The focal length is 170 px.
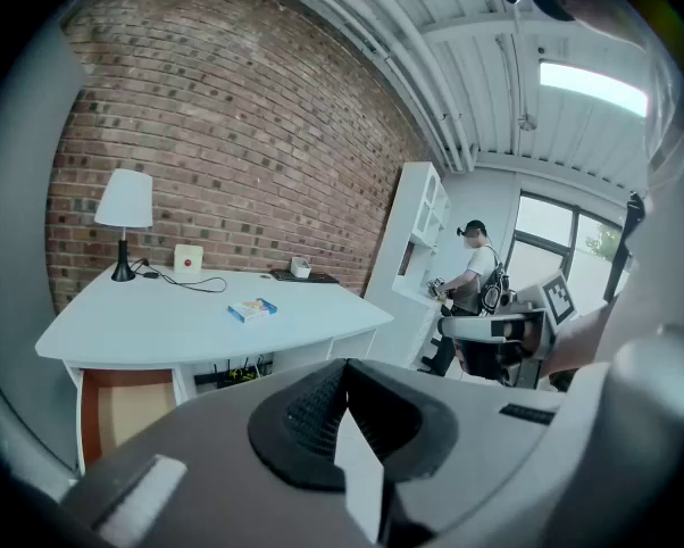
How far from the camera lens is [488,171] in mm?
1757

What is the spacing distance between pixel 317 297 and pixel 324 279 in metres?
0.300

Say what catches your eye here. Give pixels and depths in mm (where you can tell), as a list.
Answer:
- drawer [123, 401]
- packet [252, 310]: 485 mm

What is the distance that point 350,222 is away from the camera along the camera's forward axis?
4.205 ft

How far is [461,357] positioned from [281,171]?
1.037m

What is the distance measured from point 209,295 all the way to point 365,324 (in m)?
0.598

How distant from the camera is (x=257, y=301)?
0.548m

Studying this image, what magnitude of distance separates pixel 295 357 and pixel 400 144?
1.938m

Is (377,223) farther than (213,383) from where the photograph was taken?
Yes

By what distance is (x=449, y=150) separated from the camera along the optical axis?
1.709m

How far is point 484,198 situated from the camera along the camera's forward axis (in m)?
1.824

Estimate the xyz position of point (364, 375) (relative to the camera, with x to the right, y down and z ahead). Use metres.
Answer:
(0.013, 0.058, 0.089)

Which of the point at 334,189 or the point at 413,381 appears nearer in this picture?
the point at 413,381

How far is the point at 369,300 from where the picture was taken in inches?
62.36

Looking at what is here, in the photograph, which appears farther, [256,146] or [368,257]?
[368,257]

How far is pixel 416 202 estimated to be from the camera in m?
1.319

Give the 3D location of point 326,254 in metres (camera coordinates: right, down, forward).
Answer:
(-0.111, -0.145, 1.228)

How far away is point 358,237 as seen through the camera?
1.400 meters
